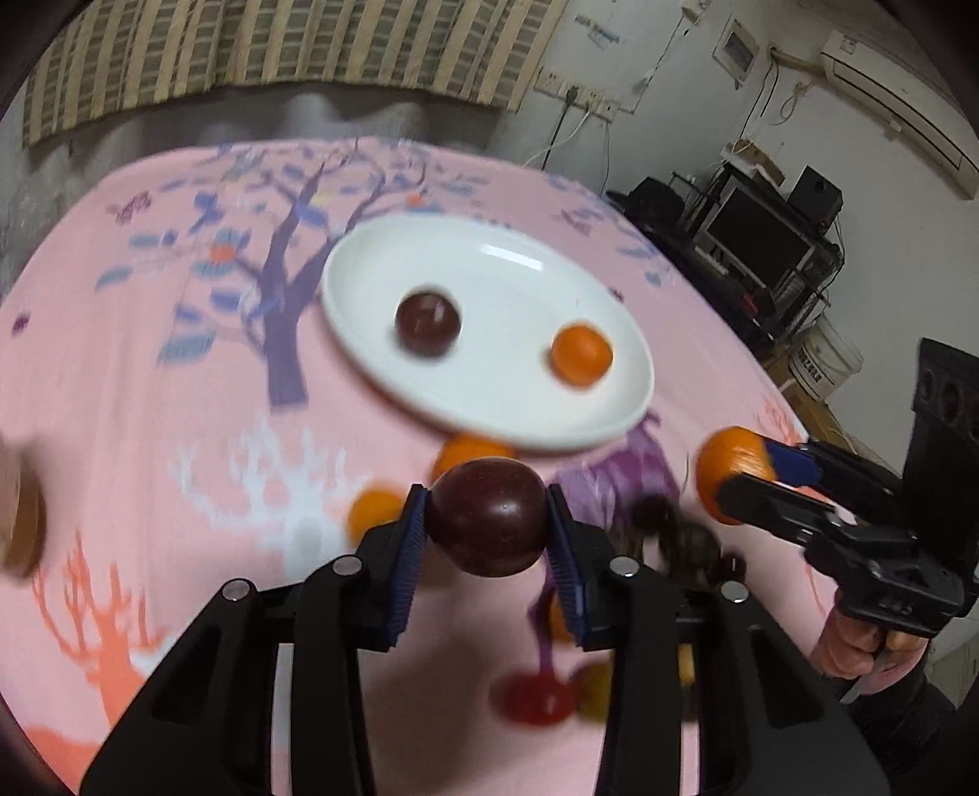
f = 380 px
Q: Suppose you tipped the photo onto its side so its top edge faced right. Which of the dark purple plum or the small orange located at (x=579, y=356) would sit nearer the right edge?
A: The small orange
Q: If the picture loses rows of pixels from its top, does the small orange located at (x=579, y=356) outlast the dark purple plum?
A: No
